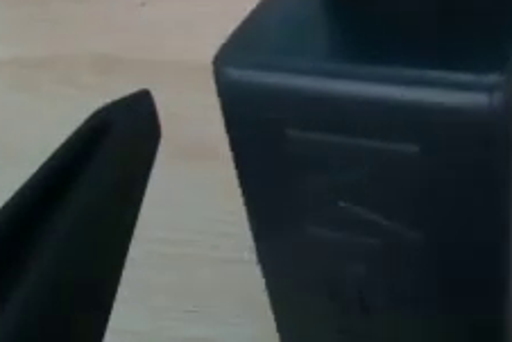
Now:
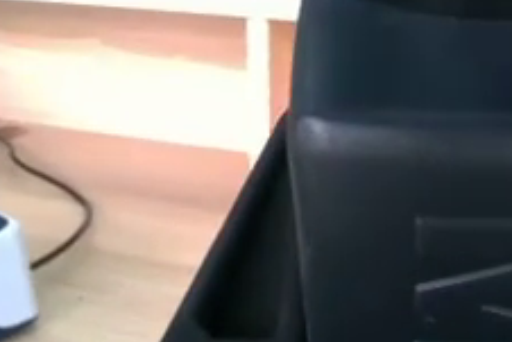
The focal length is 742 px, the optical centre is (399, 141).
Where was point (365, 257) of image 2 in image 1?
on the gripper
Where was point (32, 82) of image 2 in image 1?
out of view
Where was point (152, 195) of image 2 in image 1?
out of view
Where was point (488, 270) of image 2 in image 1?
on the gripper
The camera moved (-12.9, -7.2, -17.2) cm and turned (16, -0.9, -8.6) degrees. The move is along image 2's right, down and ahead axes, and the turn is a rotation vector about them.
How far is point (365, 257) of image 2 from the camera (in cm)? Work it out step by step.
In image 1: it moves with the camera, so can't triangulate
Estimated depth: about 6.6 cm
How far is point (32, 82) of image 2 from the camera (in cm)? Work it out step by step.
In image 1: out of view, so can't triangulate
Estimated depth: about 77.1 cm
